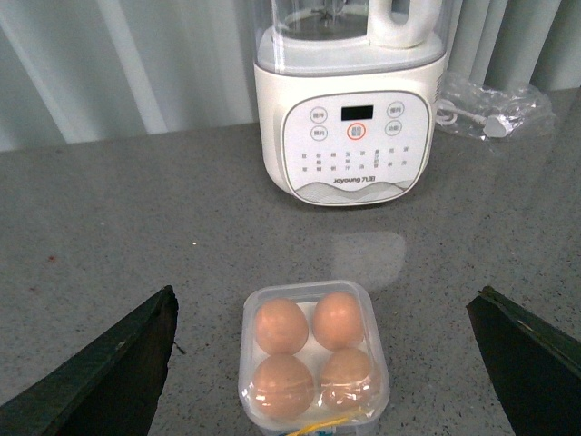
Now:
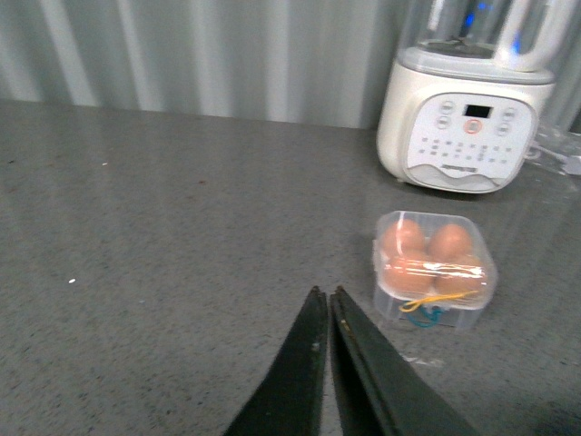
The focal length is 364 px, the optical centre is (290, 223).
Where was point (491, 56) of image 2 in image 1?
[365, 31]
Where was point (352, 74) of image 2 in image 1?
[227, 63]
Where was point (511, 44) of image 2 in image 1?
[385, 12]
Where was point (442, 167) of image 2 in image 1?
[334, 182]
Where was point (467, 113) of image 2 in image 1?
[344, 117]
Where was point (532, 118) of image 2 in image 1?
[424, 107]
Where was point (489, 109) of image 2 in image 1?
[370, 108]
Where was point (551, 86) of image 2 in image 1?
[441, 62]
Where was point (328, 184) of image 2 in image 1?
[210, 223]
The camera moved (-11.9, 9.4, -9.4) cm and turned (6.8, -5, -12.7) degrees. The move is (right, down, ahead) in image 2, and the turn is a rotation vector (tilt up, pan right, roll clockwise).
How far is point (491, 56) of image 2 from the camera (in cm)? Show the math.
Same point in image 1: (365, 31)
Lens distortion: small
With the camera's turn undone = (365, 31) rotated by (-6.8, 5, 12.7) degrees = (429, 102)
Disparity in x = 429 - 491 = -62 px
Pixels from centre = 429 - 290 = 139 px
Depth = (focal length × move right - pixels from centre × move ahead) / disparity = (364 × (-11.9) - 139 × (-9.4)) / (-62) = (-4331.6 - (-1306.6)) / (-62) = -3025 / (-62) = 48.8 cm
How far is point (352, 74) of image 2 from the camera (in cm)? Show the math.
Same point in image 1: (227, 63)
Lens distortion: small
With the camera's turn undone = (227, 63) rotated by (-6.8, 5, 12.7) degrees = (291, 107)
Disparity in x = 291 - 352 = -61 px
Pixels from centre = 291 - 290 = 1 px
Depth = (focal length × move right - pixels from centre × move ahead) / disparity = (364 × (-11.9) - 1 × (-9.4)) / (-61) = (-4331.6 - (-9.4)) / (-61) = -4322.2 / (-61) = 70.9 cm
